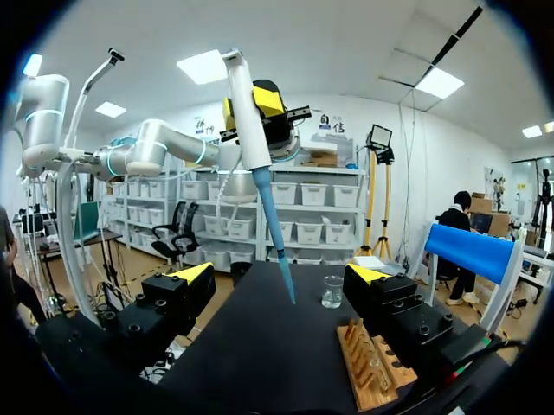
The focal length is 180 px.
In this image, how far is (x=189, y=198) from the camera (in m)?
2.101

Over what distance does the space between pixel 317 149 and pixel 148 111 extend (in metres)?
3.388

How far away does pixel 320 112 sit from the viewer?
94.32 inches

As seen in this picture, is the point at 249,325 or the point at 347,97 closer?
the point at 249,325

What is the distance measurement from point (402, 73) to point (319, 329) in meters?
2.595

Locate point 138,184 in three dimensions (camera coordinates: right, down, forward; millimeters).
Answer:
(-2361, -292, 2363)

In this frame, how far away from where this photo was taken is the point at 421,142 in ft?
7.162

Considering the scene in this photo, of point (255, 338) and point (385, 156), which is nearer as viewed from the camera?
point (255, 338)

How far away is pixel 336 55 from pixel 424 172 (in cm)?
214.3

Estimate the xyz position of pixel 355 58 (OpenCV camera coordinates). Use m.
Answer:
(0.838, -1.613, 1.444)

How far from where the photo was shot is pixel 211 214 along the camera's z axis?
2144 mm

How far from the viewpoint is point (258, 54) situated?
154.2 centimetres

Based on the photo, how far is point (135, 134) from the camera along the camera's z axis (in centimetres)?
293.0

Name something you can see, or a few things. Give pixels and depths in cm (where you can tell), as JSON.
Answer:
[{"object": "pipette", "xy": [247, 113], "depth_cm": 14.7}, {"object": "beaker", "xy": [331, 291]}, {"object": "rack", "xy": [372, 367]}]

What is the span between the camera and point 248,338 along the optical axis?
1.046ft

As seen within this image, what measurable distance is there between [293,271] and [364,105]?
2.666 m

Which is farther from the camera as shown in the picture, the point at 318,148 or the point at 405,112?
the point at 405,112

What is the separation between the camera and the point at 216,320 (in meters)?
0.369
